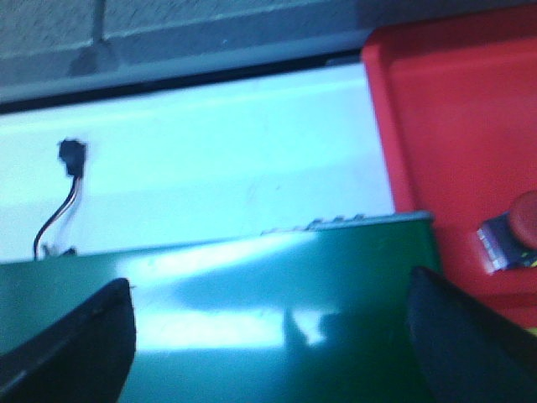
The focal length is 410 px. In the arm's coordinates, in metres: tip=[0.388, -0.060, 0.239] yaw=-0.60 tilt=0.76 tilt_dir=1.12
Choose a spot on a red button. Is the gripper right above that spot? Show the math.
Red button: at (526, 217)
Where the gripper would land: (312, 335)
Error right in the image ≈ 0.128 m
Error up in the image ≈ 0.061 m
Image right, in the arm's axes = (cos(yaw), sin(yaw)) = (cos(-0.60), sin(-0.60)) = (0.825, -0.565)
Image up, in the arm's axes = (-sin(yaw), cos(yaw)) = (0.565, 0.825)
Move = error right × image right + error up × image up = 0.128 × (0.825, -0.565) + 0.061 × (0.565, 0.825) = (0.140, -0.022) m
Target = tip + move = (0.388, -0.060) + (0.140, -0.022) = (0.528, -0.082) m
Length of the move = √(0.140² + (-0.022)²) = 0.142 m
Lined up (within 0.02 m)? 0.142 ≥ 0.02, so no
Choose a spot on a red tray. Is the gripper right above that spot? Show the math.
Red tray: at (453, 125)
Where the gripper would land: (312, 335)
Error right in the image ≈ 0.122 m
Error up in the image ≈ 0.163 m
Image right, in the arm's axes = (cos(yaw), sin(yaw)) = (cos(-0.60), sin(-0.60)) = (0.825, -0.565)
Image up, in the arm's axes = (-sin(yaw), cos(yaw)) = (0.565, 0.825)
Move = error right × image right + error up × image up = 0.122 × (0.825, -0.565) + 0.163 × (0.565, 0.825) = (0.193, 0.066) m
Target = tip + move = (0.388, -0.060) + (0.193, 0.066) = (0.581, 0.006) m
Length of the move = √(0.193² + 0.066²) = 0.204 m
Lined up (within 0.02 m)? 0.204 ≥ 0.02, so no
